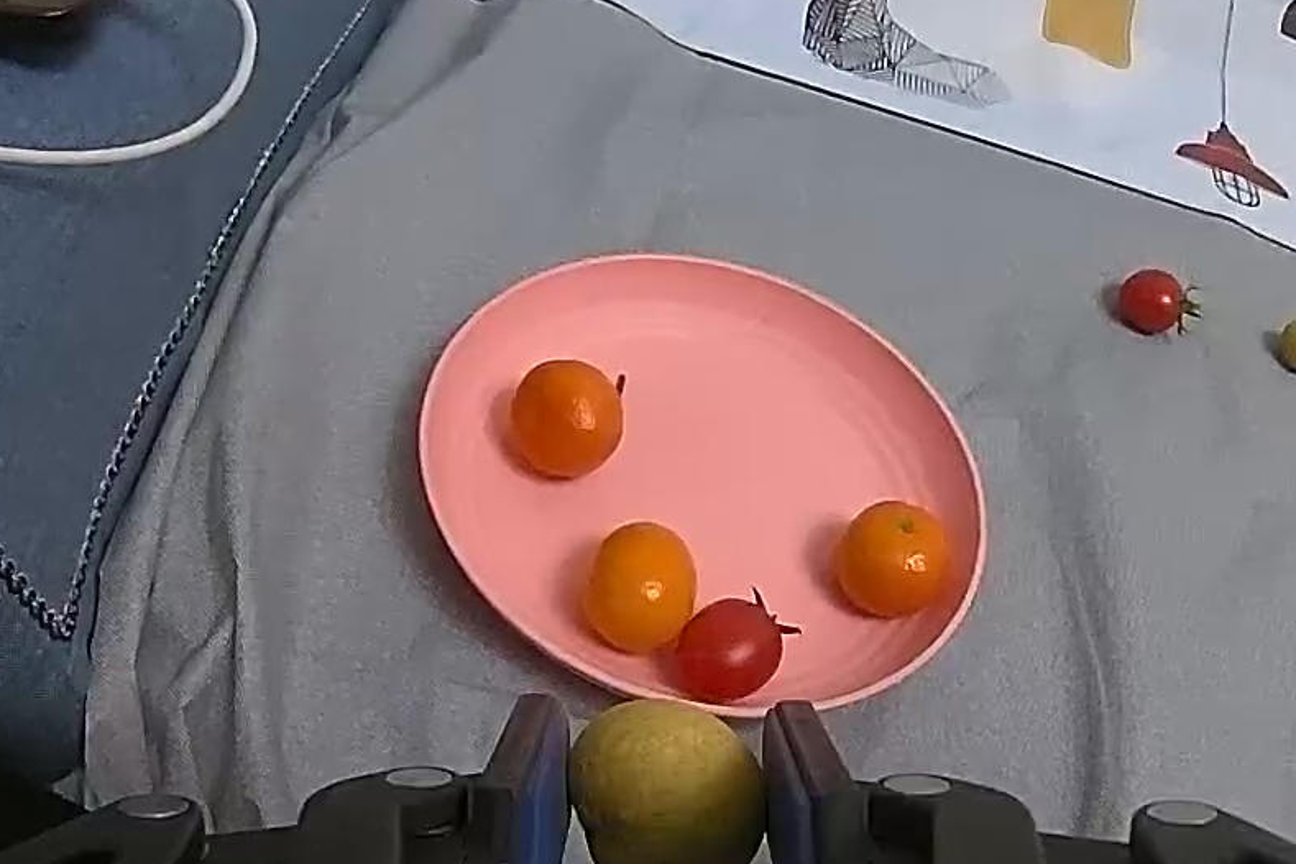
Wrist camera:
Q: If the photo is revealed on screen with a downward wipe, which of the small orange @ [562, 404] or the red tomato @ [726, 649] shows up first?
A: The small orange
Q: If you rotated this photo by 180 degrees, would the small orange @ [562, 404] be the higher of the two, compared with the red tomato @ [726, 649]?
A: No
